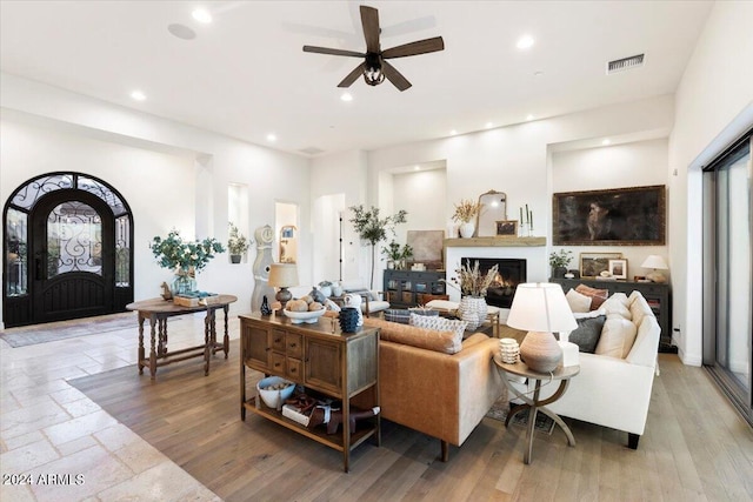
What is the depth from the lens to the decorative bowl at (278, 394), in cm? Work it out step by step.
Edges: (256, 387), (295, 387)
Real span parallel to the image plane ≈ 30.4 cm
Span in pixels = 295 − 256 = 39 px
Focal length ≈ 350 px
Distance = focal length × real span ÷ span in pixels = 350 × 30.4 ÷ 39 = 272.8 cm
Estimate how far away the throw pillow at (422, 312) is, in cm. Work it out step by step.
Edges: (408, 310), (439, 312)
Real span parallel to the image plane ≈ 31.4 cm
Span in pixels = √((439 − 408)² + (312 − 310)²) = 31 px
Distance = focal length × real span ÷ span in pixels = 350 × 31.4 ÷ 31 = 354.5 cm
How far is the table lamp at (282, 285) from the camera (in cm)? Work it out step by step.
Edges: (282, 262), (283, 308)
Real span parallel to the image plane ≈ 39.0 cm
Span in pixels = √((283 − 282)² + (308 − 262)²) = 46 px
Distance = focal length × real span ÷ span in pixels = 350 × 39.0 ÷ 46 = 296.7 cm
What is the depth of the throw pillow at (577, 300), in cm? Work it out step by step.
Edges: (566, 298), (592, 298)
Real span parallel to the image plane ≈ 27.7 cm
Span in pixels = 592 − 566 = 26 px
Distance = focal length × real span ÷ span in pixels = 350 × 27.7 ÷ 26 = 372.9 cm
